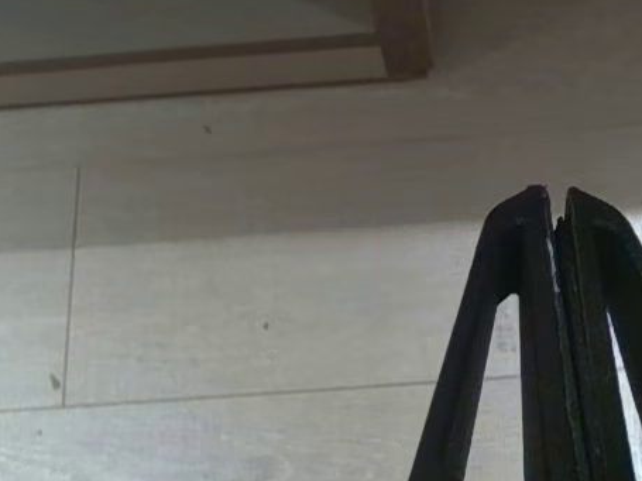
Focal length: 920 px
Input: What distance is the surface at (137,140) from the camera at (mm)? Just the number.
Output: 785
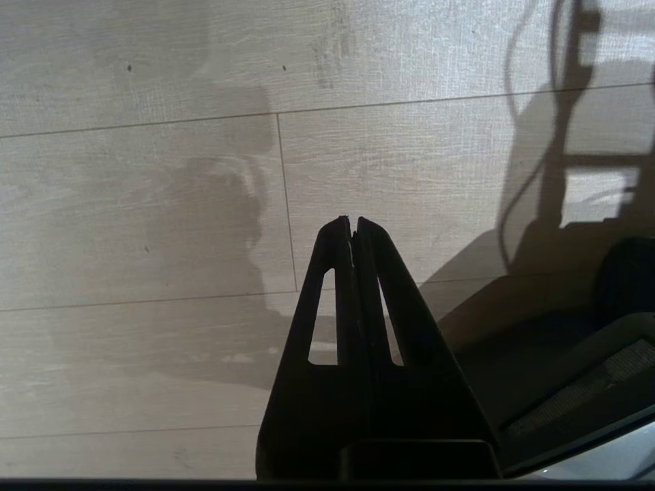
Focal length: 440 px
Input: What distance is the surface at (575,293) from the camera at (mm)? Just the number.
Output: 512
